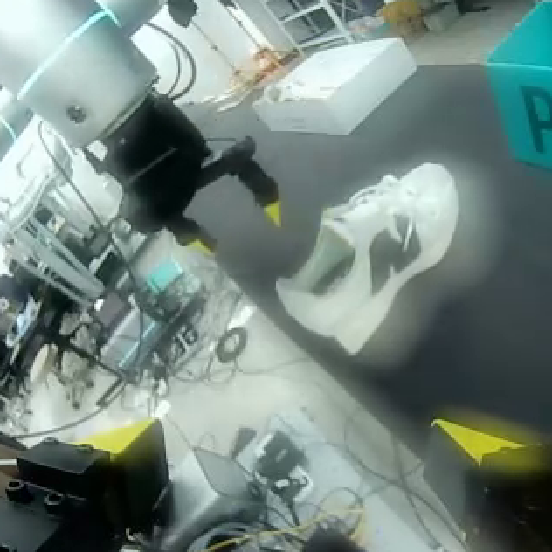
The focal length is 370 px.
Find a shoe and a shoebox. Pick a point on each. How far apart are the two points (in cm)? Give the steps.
Shoe: pixel (385, 236), depth ≈ 39.9 cm
Shoebox: pixel (338, 86), depth ≈ 70.0 cm
Offset in the image plane ≈ 37.8 cm
Depth offset = 70.0 − 39.9 = 30.1 cm
Distance = √(offset in the image plane² + depth offset²) = √(37.8² + 30.1²) = 48.3 cm
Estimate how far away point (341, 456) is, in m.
1.04
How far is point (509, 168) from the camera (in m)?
0.45
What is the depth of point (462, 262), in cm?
41.6
